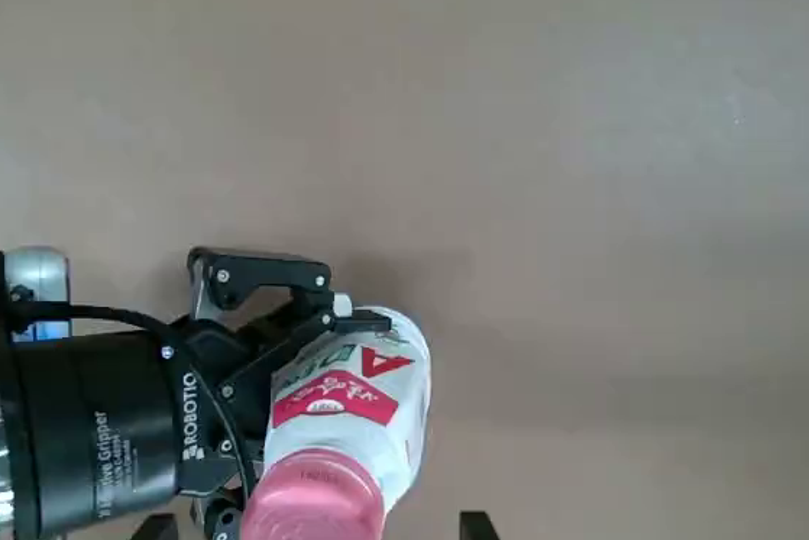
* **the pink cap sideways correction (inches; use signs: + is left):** +0.1
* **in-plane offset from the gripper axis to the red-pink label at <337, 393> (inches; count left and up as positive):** [-0.1, +0.9]
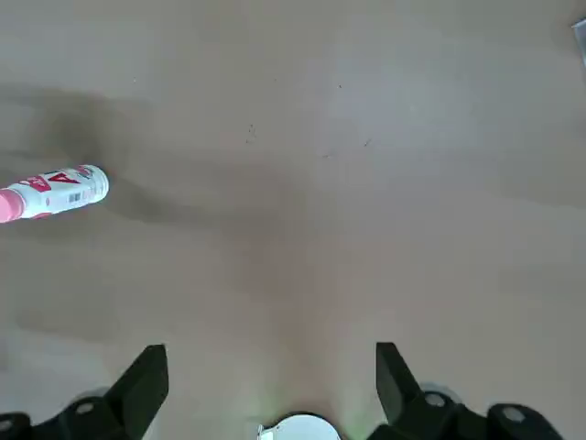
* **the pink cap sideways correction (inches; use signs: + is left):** +13.4
